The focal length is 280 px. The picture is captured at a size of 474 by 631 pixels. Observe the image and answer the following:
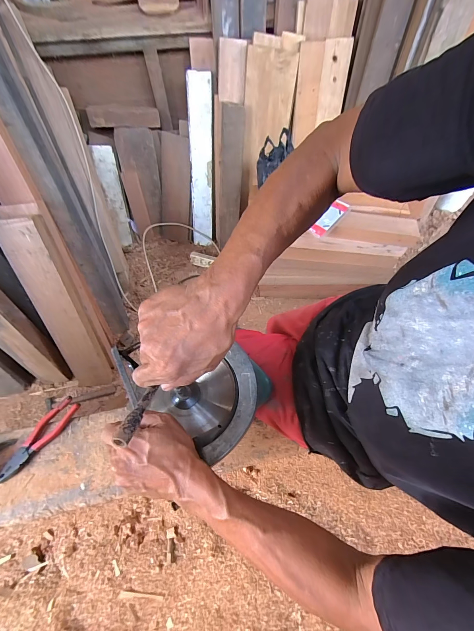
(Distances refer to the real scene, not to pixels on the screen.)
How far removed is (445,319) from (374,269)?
44.06 inches

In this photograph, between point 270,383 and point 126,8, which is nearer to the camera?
point 270,383

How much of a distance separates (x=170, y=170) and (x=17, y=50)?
619 millimetres

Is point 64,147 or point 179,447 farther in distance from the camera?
point 64,147

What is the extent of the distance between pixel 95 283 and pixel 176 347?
1.064 m

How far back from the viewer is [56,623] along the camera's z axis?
0.597 m

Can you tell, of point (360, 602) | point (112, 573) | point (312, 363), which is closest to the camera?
point (360, 602)

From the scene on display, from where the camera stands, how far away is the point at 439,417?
23.7 cm

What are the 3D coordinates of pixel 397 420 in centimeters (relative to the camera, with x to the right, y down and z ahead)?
(18.0, 12.1, 29.1)

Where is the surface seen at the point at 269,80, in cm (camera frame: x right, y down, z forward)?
(13.8, -90.3, 125.2)

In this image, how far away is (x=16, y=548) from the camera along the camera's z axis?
2.485 feet

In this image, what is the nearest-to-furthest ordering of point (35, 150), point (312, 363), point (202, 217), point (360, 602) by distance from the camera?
point (360, 602), point (312, 363), point (35, 150), point (202, 217)

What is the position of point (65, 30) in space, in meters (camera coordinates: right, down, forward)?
(-0.570, -0.933, 1.121)

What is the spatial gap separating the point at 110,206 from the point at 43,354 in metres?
0.811

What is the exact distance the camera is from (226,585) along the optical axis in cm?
55.7

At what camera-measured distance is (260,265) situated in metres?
0.304

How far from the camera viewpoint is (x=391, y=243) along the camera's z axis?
116.9cm

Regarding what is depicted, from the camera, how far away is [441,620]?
0.169 metres

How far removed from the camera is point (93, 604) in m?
0.614

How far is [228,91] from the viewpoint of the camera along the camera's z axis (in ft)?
4.222

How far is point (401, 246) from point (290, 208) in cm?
106.6

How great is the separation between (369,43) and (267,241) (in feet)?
4.770

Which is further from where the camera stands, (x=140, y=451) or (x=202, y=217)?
(x=202, y=217)
